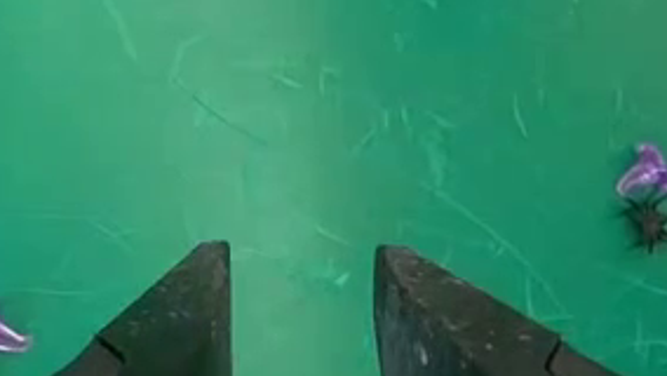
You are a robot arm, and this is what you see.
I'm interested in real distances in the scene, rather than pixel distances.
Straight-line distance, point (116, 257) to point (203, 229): 4 centimeters.
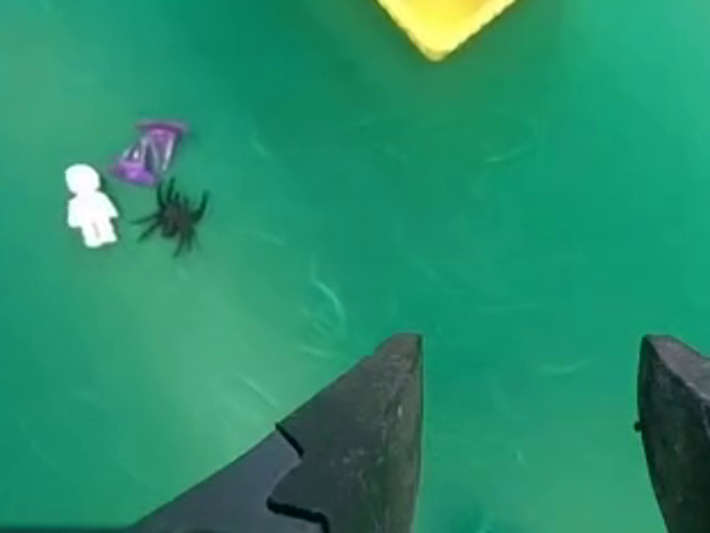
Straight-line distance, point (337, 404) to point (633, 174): 28 centimeters.
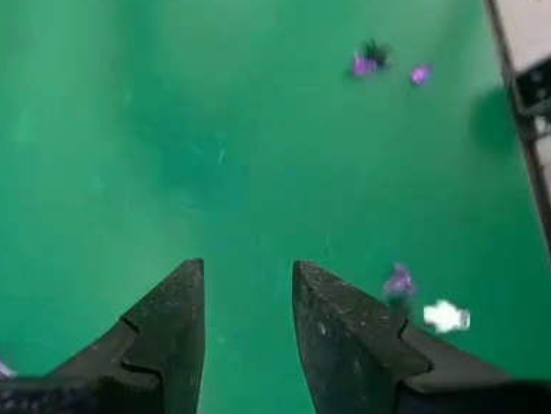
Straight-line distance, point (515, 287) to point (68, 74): 39 centimeters.
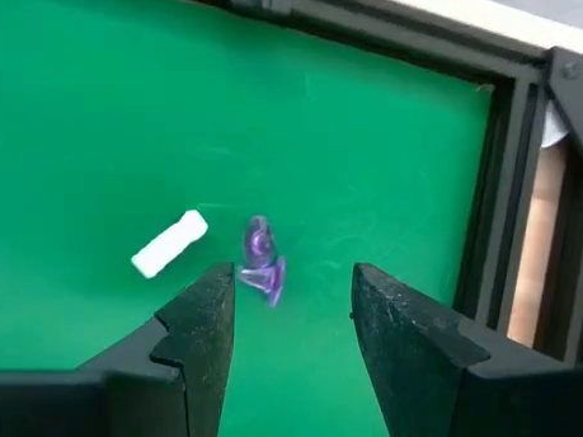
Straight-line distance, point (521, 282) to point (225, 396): 16 centimeters.
